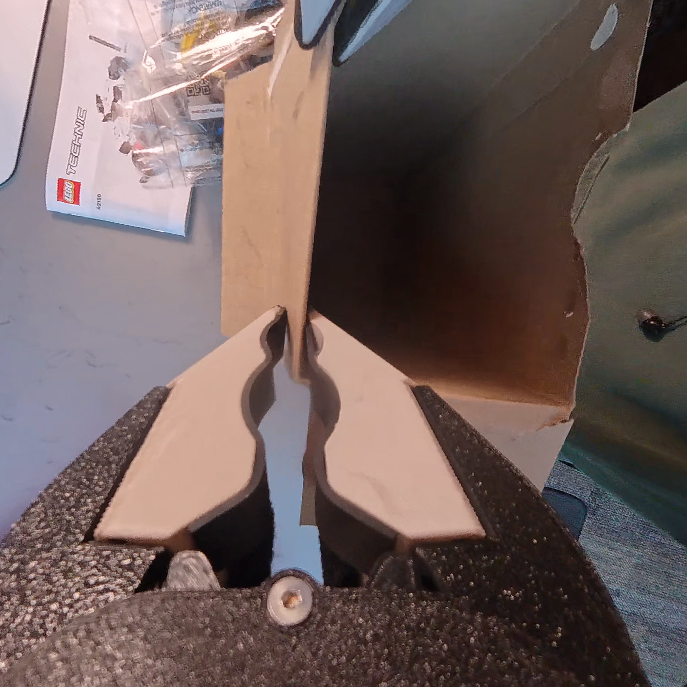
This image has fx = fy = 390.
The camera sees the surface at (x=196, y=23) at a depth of 279 millimetres.
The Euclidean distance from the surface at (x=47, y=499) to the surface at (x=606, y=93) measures 193 millimetres.
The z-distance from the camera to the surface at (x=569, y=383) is 145 millimetres.
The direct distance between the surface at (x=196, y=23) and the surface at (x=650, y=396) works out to 439 millimetres.
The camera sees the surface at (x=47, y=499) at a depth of 63 millimetres.
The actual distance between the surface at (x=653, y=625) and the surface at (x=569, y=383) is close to 1740 millimetres.
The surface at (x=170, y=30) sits 279 millimetres from the camera.
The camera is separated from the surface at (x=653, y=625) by 1343 millimetres.
